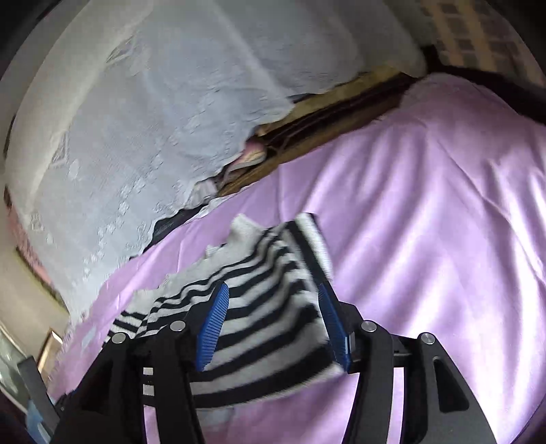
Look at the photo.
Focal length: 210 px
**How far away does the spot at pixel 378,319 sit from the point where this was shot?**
5.0 in

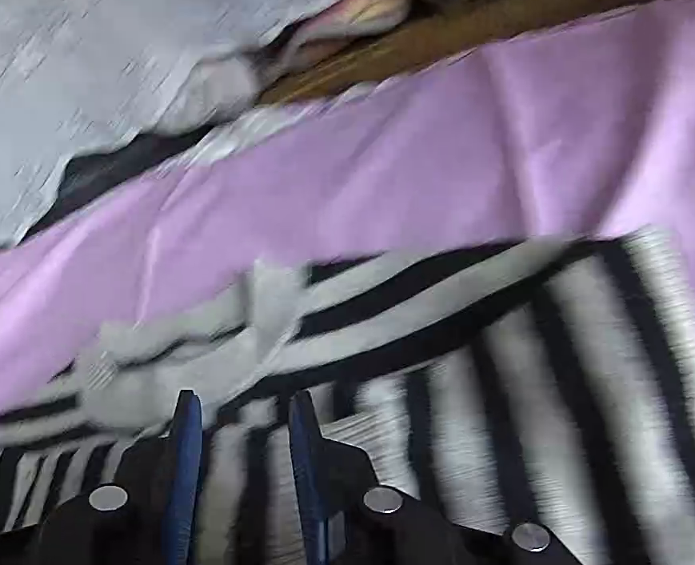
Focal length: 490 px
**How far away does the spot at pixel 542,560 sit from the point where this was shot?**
2.6 in

